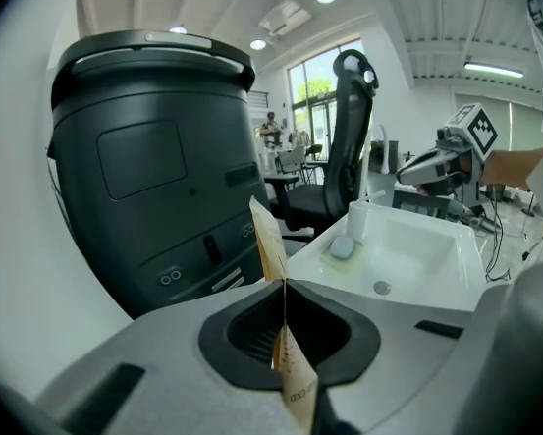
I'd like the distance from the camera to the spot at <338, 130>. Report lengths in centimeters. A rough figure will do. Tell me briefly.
The distance between the lens and the spot at <338, 130> is 44 cm.
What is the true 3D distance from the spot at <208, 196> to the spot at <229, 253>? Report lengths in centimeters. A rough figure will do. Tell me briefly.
The spot at <208, 196> and the spot at <229, 253> sit about 17 cm from each other.
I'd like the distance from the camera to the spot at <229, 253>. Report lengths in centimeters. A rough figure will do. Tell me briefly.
The range from the camera to the spot at <229, 253> is 40 cm.
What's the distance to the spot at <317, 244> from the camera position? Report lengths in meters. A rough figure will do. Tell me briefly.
Relative to the camera, the spot at <317, 244> sits at a depth of 0.40 m.
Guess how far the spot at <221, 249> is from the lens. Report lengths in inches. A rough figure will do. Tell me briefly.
From the viewpoint of this photo, the spot at <221, 249> is 15 in away.
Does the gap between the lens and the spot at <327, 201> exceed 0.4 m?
Yep.
